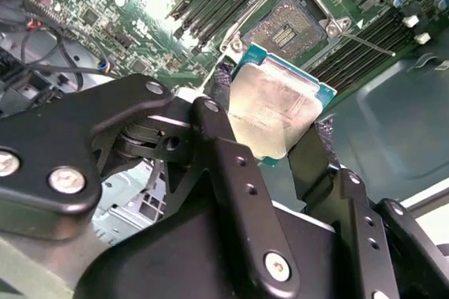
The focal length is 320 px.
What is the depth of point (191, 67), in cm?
30.6
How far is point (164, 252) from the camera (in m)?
0.06
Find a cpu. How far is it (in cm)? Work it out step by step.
Position in the image: (273, 109)
Edge pixels: (230, 85), (306, 130)
Size in pixels = √((306 - 230)² + (130 - 85)²) = 88 px
Real size ≈ 4.2 cm
Distance = focal length × real size / size in pixels = 320 × 4.2 / 88 = 15.3 cm
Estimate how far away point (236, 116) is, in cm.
14.5
